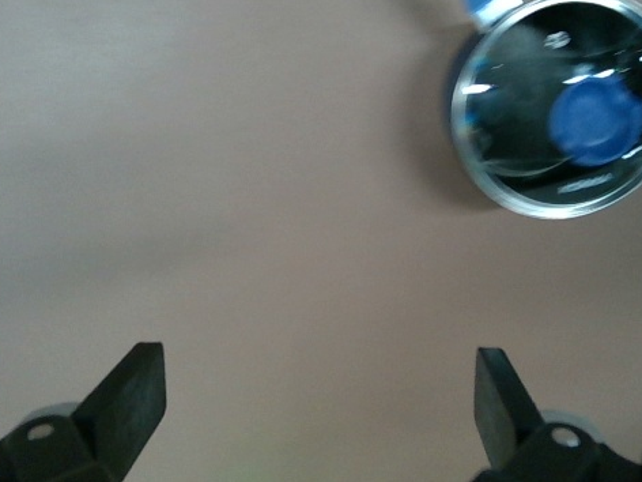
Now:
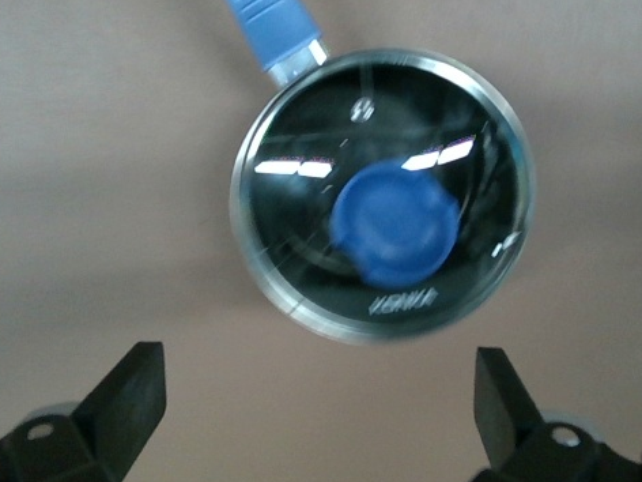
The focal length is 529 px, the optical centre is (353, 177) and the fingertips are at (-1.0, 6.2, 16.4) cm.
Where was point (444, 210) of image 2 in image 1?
[630, 106]
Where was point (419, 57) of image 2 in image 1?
out of view
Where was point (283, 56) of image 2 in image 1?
[489, 4]
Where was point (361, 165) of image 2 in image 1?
[562, 81]
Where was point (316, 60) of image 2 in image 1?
[514, 5]
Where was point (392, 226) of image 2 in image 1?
[593, 122]
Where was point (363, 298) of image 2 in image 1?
[551, 187]
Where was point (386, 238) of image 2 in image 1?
[590, 132]
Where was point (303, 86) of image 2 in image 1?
[508, 25]
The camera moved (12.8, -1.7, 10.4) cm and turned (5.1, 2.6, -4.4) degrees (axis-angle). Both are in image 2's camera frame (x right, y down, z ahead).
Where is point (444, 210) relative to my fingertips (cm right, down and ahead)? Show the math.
In image 1: (630, 106)
Lens distortion: small
Corrected for the turn = (630, 106) rotated by (-5.1, -2.6, 4.4) degrees = (601, 174)
Shift in x = 601 - 444 = 157 px
Pixels from centre = 601 - 353 = 248 px
Depth = (focal length * move right - pixels from centre * move ahead) / shift = (529 * 12.8 - 248 * 10.4) / 157 = (6771.2 - 2579.2) / 157 = 4192 / 157 = 26.7 cm
Right of the camera = (x - centre x) * depth / focal length = (444 - 353) * 26.7 / 529 = 4.6 cm
Down from the camera = (y - centre y) * depth / focal length = (210 - 177) * 26.7 / 529 = 1.7 cm
Offset = (right, down, depth) - fingertips = (4.6, 1.7, 26.7) - (-1.0, 6.2, 16.4) = (5.6, -4.5, 10.3) cm
Between the fingers? no
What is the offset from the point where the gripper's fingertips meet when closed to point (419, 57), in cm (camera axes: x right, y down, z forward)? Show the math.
In image 1: out of view, so can't triangulate
Estimated depth ≈ 28.4 cm
Right of the camera = (x - centre x) * depth / focal length = (419 - 353) * 28.4 / 529 = 3.5 cm
Down from the camera = (y - centre y) * depth / focal length = (57 - 177) * 28.4 / 529 = -6.4 cm
Offset = (right, down, depth) - fingertips = (3.5, -6.4, 28.4) - (-1.0, 6.2, 16.4) = (4.5, -12.6, 12.0) cm
Between the fingers? no
